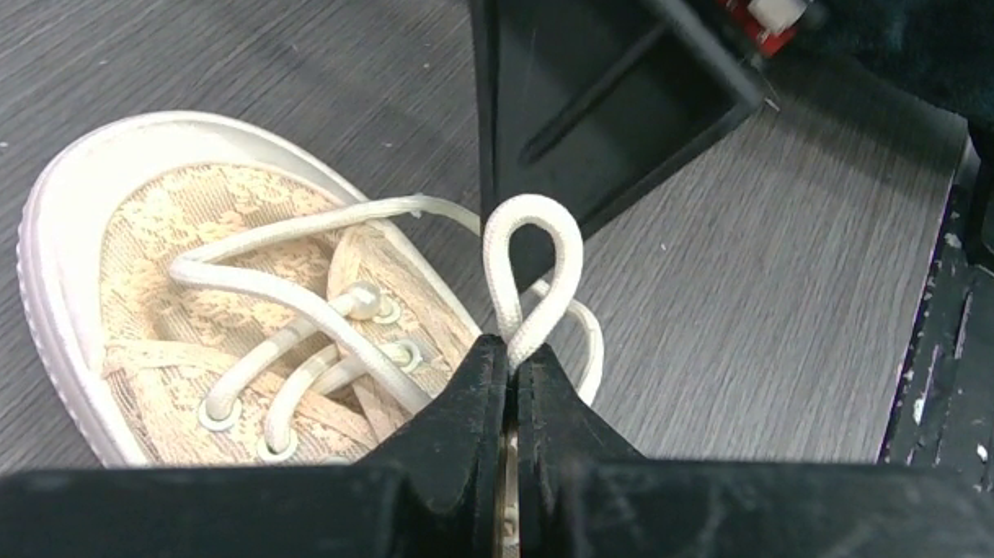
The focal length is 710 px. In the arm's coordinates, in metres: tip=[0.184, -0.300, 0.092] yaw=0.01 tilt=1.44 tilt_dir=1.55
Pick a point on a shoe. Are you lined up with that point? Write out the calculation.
Shoe: at (250, 325)
Spot straight below the gripper: (449, 463)
Offset right in the image ≈ -0.057 m
Offset up in the image ≈ 0.015 m
Image right, in the arm's axes = (cos(yaw), sin(yaw)) = (cos(0.01), sin(0.01)) = (1.000, 0.010)
Image up, in the arm's axes = (-sin(yaw), cos(yaw)) = (-0.010, 1.000)
Move = offset right × image right + offset up × image up = -0.057 × (1.000, 0.010) + 0.015 × (-0.010, 1.000) = (-0.057, 0.014) m
New position = tip + move = (0.184, -0.300) + (-0.057, 0.014) = (0.127, -0.286) m
Length of the move = √((-0.057)² + 0.014²) = 0.059 m
Lined up (within 0.02 m)? 0.059 ≥ 0.02, so no
